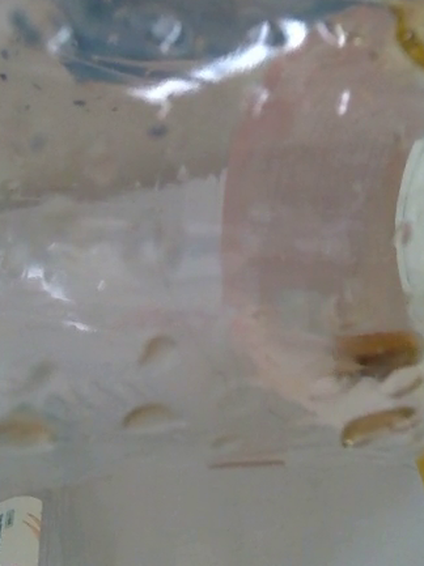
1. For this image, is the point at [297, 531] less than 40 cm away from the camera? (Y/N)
Y.
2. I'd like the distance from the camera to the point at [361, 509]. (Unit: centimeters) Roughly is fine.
Around 26 cm.
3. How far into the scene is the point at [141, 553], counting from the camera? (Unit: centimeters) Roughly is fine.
Around 27 cm.
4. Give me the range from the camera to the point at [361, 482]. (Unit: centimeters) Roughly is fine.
Around 27 cm.
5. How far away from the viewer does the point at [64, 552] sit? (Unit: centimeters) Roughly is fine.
Around 27 cm.
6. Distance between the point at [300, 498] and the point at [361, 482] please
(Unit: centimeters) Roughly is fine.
Around 3 cm.
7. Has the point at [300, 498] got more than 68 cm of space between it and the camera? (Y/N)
N.
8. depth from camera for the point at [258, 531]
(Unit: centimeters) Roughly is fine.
Around 26 cm.
